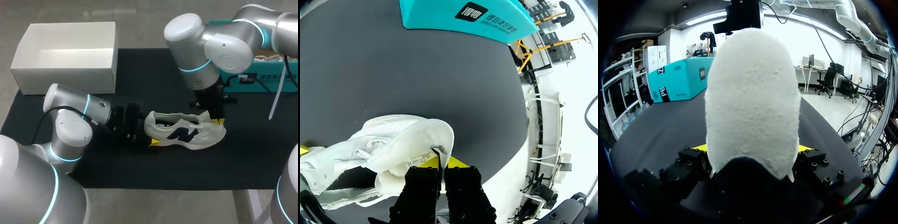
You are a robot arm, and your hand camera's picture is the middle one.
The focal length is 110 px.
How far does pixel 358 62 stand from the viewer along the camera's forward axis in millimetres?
139

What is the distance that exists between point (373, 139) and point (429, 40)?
0.213m

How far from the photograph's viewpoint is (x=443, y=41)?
22.1 centimetres

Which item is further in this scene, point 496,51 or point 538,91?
point 538,91

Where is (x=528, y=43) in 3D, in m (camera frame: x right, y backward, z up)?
(1.916, -1.852, 1.637)

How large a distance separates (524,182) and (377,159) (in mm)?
3198

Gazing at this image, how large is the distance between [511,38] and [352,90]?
0.476 metres

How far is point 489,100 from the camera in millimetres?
272

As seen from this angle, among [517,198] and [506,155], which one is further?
[517,198]

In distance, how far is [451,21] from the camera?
195mm

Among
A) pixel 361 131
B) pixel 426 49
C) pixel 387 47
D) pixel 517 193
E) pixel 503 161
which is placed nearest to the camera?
pixel 361 131

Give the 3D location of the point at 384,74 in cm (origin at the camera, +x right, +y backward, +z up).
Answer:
(-10.7, -16.3, 6.4)

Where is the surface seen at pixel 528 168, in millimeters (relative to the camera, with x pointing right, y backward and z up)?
(1965, -2028, -1340)

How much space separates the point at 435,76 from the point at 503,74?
0.230 metres

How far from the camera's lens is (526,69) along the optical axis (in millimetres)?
1983

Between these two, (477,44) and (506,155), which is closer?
(477,44)

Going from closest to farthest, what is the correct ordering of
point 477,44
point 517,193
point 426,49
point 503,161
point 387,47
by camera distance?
point 387,47
point 426,49
point 477,44
point 503,161
point 517,193

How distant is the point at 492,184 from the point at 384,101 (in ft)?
5.843

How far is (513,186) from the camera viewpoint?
66.91 inches

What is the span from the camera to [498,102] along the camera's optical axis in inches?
11.41

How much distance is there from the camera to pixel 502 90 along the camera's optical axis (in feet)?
0.999

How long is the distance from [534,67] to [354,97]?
9.859 feet

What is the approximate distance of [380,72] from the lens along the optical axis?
0.525 ft
